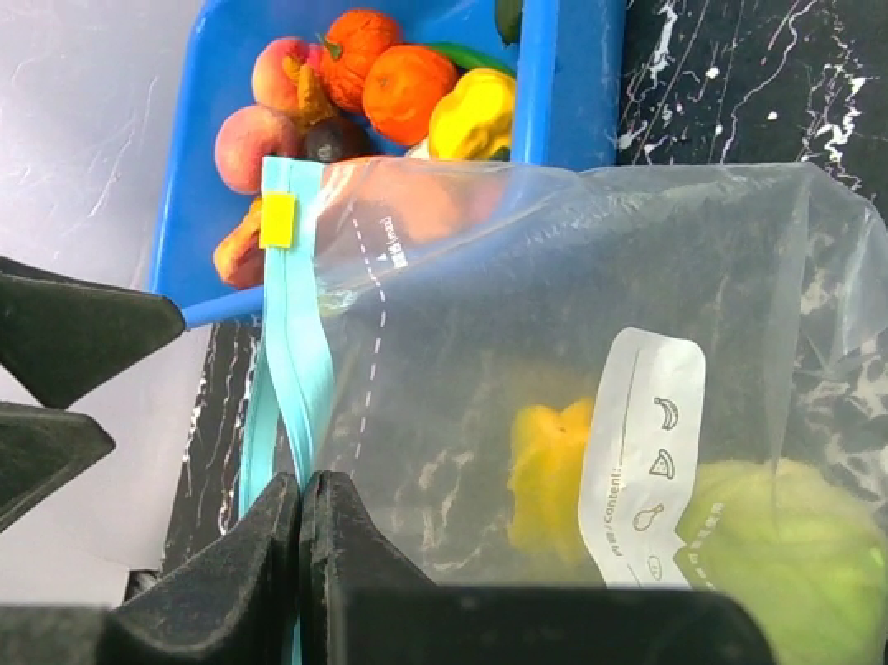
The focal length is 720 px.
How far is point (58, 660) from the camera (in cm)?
3.7
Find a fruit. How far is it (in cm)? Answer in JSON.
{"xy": [258, 132], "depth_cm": 57.2}
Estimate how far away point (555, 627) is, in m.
0.033
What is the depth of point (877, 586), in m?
0.288
